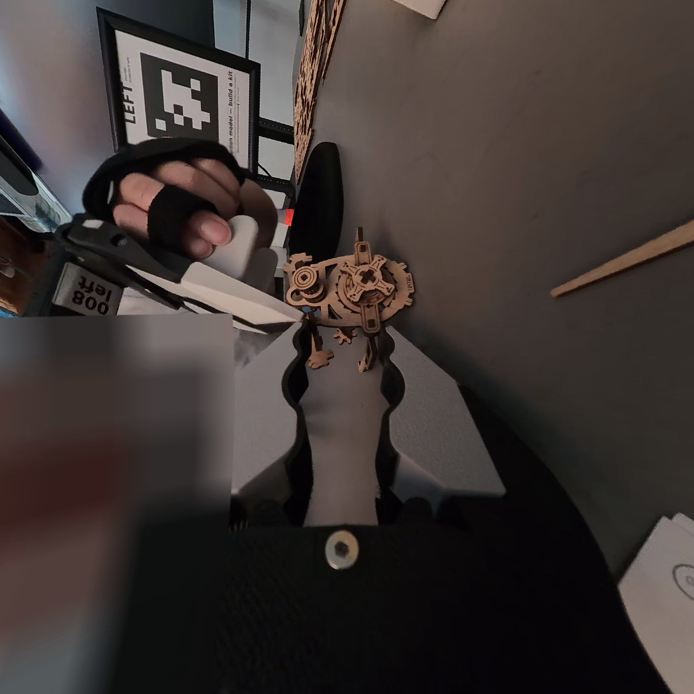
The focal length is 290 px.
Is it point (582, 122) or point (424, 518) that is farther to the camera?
point (582, 122)

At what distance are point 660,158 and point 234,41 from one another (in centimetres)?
330.0

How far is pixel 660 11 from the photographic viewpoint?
0.216 feet

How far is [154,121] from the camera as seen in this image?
66.5 centimetres

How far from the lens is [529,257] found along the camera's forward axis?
95 millimetres

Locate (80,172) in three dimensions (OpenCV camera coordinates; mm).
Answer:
(-1504, -986, 1643)

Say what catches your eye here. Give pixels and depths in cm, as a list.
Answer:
- wooden gear assembly [348, 292]: 14.6 cm
- grey table [526, 187]: 9.7 cm
- framed marker sign [180, 102]: 66.8 cm

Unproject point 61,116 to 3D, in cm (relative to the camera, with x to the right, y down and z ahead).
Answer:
(-129.5, -104.7, 132.3)

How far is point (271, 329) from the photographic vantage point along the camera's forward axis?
0.172 m

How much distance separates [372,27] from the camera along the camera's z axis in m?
0.209

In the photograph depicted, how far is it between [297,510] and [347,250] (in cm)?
28.8

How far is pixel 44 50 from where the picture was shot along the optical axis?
1.045 metres

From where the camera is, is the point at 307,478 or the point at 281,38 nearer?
the point at 307,478

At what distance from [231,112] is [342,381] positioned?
79.6 centimetres

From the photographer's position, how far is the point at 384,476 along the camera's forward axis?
78 mm

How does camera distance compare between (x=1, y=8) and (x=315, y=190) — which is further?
(x=1, y=8)

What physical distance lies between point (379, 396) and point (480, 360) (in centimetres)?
8.9

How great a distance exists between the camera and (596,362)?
0.077 metres
